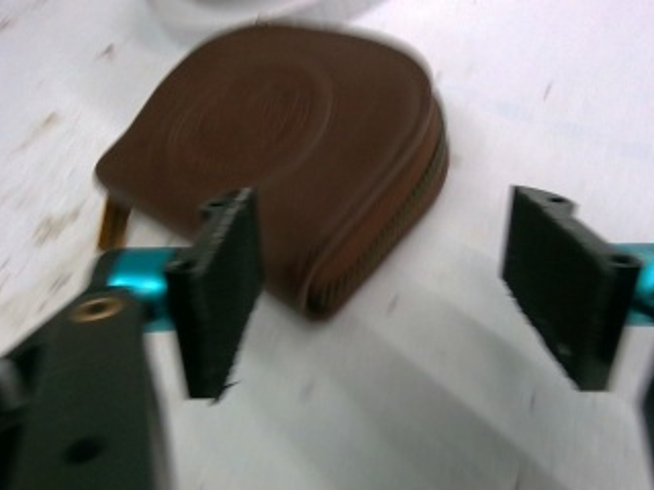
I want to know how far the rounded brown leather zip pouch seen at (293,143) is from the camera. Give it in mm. 122mm
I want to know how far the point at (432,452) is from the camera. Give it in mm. 102mm
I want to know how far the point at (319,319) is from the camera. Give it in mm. 125mm
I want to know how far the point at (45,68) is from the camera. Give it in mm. 260mm
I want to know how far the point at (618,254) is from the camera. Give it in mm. 68mm
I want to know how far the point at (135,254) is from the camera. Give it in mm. 86mm
